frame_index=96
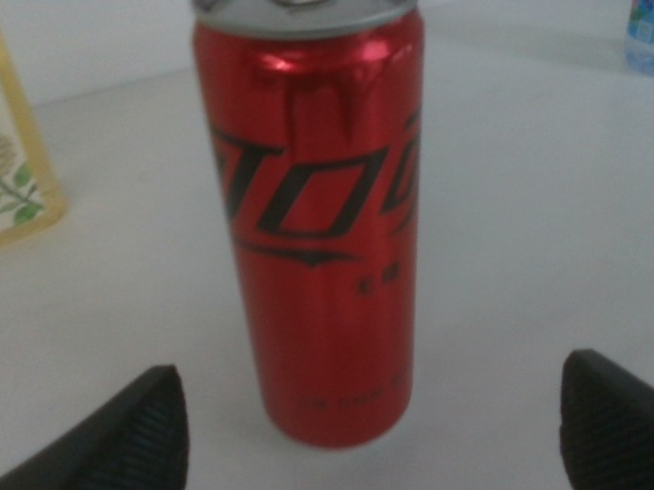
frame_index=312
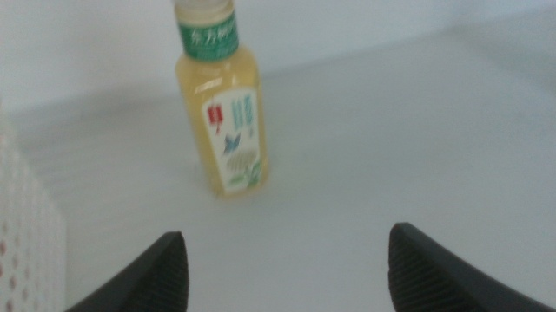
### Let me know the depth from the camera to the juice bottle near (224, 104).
29.4 cm

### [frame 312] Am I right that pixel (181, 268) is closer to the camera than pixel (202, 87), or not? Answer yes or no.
yes

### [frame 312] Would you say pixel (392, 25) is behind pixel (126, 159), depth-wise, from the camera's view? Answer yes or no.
yes

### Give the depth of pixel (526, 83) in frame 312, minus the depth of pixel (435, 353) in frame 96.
22.7 cm

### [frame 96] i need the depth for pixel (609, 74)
45.0 cm

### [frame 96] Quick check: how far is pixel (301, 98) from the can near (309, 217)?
3.1 cm

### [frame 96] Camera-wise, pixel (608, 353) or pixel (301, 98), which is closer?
pixel (301, 98)

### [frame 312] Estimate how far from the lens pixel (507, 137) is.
41.9 cm

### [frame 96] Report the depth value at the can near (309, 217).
15.5 cm

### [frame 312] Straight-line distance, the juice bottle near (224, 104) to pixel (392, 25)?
32.6 cm

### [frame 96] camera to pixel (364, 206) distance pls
15.7 cm

